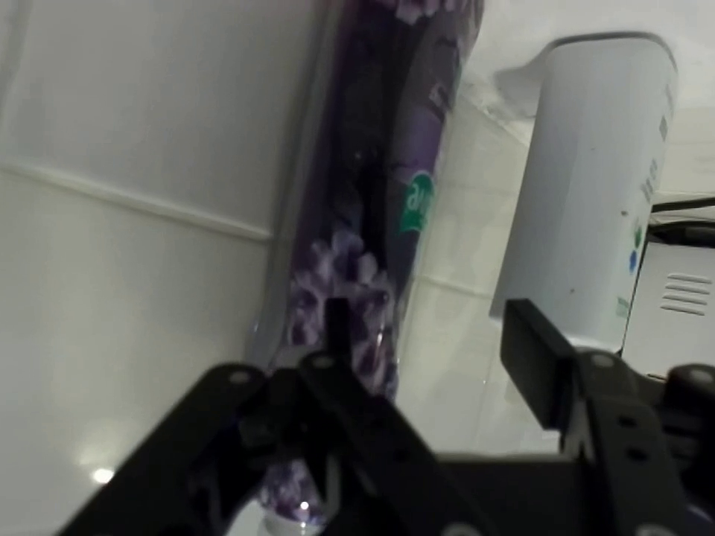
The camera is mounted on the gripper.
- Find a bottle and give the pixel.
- [364, 185]
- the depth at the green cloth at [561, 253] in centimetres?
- This photo doesn't show any green cloth.
